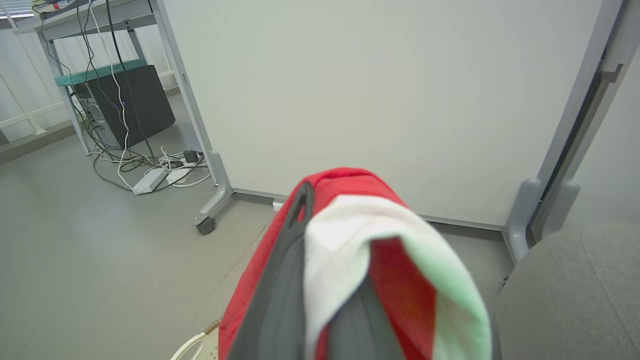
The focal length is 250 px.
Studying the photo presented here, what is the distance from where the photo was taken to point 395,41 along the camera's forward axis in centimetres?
51.6

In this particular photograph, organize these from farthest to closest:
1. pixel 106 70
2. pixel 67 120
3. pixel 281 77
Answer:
pixel 67 120 > pixel 106 70 > pixel 281 77

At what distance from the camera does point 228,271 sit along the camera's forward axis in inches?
28.63

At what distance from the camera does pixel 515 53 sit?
1.496 ft

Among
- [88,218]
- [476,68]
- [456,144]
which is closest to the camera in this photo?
[476,68]

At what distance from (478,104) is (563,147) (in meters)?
0.215

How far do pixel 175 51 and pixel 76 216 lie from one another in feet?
2.970

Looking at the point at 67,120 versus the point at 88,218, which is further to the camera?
the point at 67,120

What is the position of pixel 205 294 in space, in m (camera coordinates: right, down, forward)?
(-0.310, 0.321, 0.670)

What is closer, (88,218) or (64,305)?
(64,305)

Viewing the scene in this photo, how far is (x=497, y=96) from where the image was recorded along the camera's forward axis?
1.658ft

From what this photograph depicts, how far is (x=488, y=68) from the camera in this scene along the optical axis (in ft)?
1.591

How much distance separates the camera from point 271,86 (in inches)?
26.34

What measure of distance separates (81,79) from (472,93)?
6.181 ft

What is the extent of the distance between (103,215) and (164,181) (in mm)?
285

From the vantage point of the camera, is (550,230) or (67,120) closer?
(550,230)

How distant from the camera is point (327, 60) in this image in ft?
1.919

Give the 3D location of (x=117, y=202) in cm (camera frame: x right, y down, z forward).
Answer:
(-92.1, 10.8, 110.6)

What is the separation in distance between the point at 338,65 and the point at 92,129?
1.850 meters

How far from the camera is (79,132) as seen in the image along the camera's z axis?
1599 millimetres

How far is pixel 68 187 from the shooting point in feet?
4.174

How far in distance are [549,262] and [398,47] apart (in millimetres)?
469

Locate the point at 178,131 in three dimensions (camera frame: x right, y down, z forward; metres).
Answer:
(-1.082, -0.370, 1.890)
